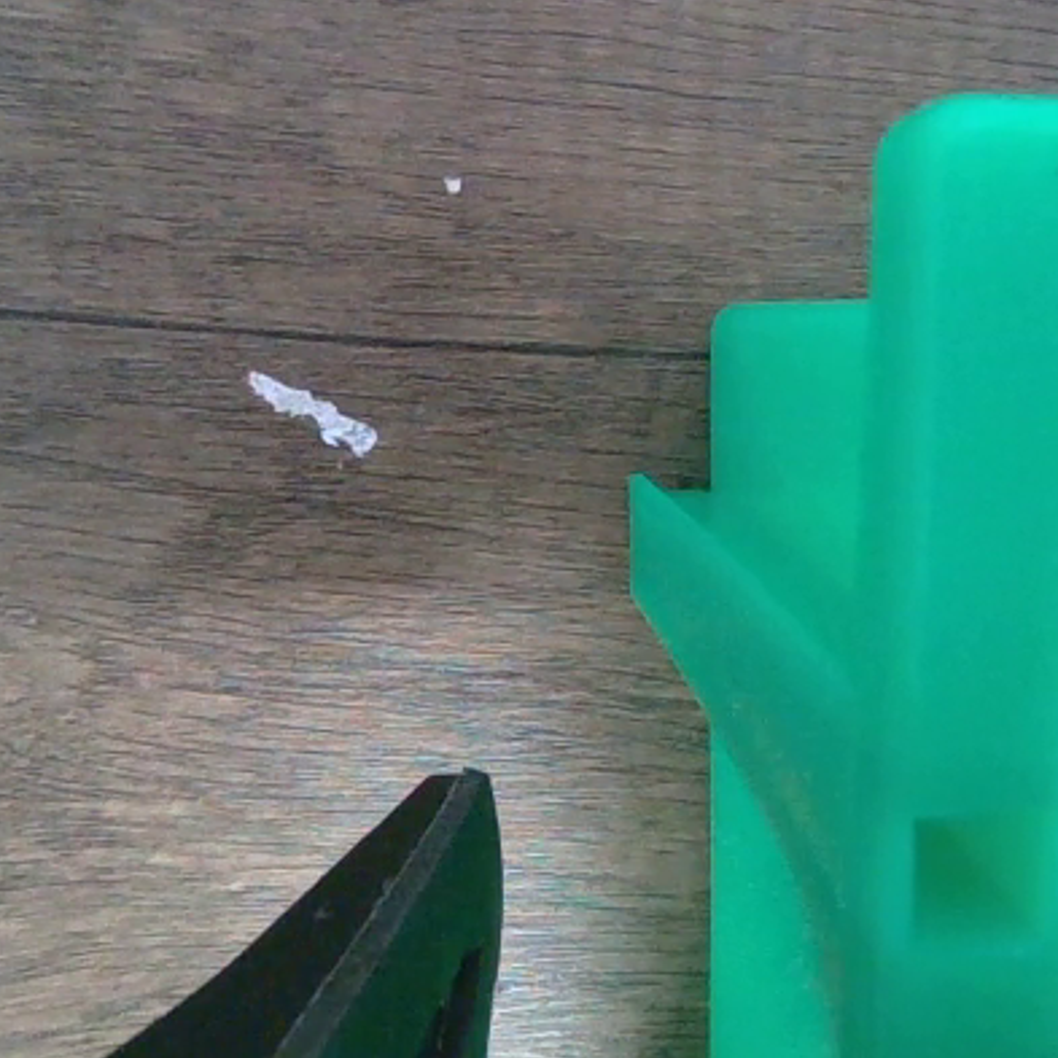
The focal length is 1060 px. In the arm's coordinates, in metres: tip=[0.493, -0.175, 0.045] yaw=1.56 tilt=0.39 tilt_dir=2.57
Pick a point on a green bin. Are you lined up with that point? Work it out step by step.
Green bin: pixel (873, 601)
Spot straight below the gripper: (631, 710)
Error right in the image ≈ 0.001 m
Error up in the image ≈ 0.032 m
Image right, in the arm's axes = (cos(yaw), sin(yaw)) = (cos(1.56), sin(1.56)) = (0.011, 1.000)
Image up, in the arm's axes = (-sin(yaw), cos(yaw)) = (-1.000, 0.011)
Move = error right · image right + error up · image up = 0.001 · (0.011, 1.000) + 0.032 · (-1.000, 0.011) = (-0.032, 0.001) m
Target = tip + move = (0.493, -0.175) + (-0.032, 0.001) = (0.461, -0.174) m
Length of the move = √((-0.032)² + 0.001²) = 0.032 m
Lined up (within 0.02 m)? 0.032 ≥ 0.02, so no
